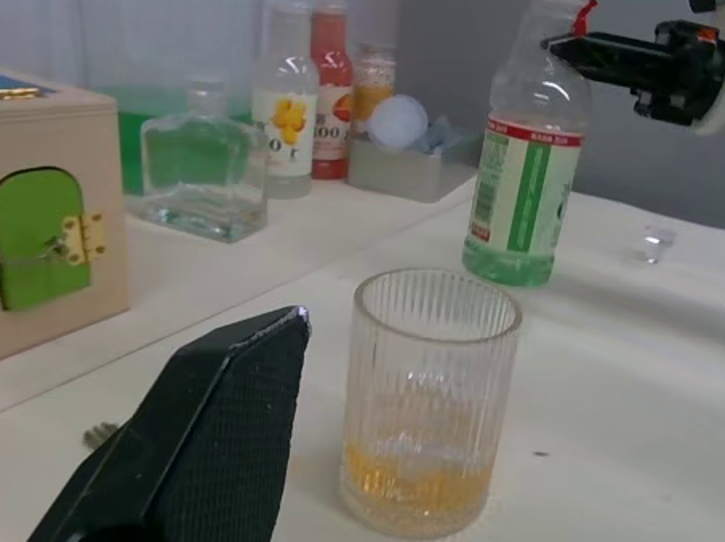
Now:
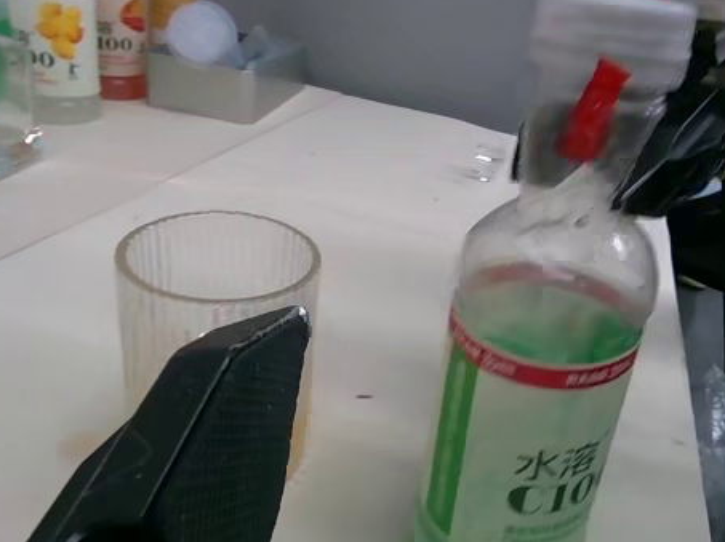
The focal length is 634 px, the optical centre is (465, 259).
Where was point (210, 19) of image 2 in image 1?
[407, 111]
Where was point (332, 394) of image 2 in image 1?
[512, 448]
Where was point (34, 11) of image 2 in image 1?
[271, 106]
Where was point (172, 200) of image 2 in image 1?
[368, 266]
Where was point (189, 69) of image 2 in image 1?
[384, 154]
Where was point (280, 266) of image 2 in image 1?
[484, 318]
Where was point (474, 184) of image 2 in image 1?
[642, 265]
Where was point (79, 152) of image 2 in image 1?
[293, 222]
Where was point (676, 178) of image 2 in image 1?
moved
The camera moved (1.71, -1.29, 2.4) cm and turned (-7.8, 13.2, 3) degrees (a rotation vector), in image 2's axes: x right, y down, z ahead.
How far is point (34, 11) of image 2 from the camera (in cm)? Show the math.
Same point in image 1: (271, 106)
Lens distortion: too large to triangulate
Depth ≈ 49.3 cm
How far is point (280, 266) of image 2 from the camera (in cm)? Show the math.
Same point in image 1: (484, 318)
Lens distortion: small
With the camera's turn undone = (484, 318) rotated by (7.8, -13.2, -3) degrees = (337, 234)
Shift in x = 337 − 280 = 57 px
Pixels from centre = 337 − 465 = -128 px
Depth = (focal length × move right − pixels from centre × move ahead) ÷ shift = (634 × 1.71 − (-128) × 2.4) ÷ 57 = (1084.14 − (-307.2)) ÷ 57 = 1391.34 ÷ 57 = 24.4 cm
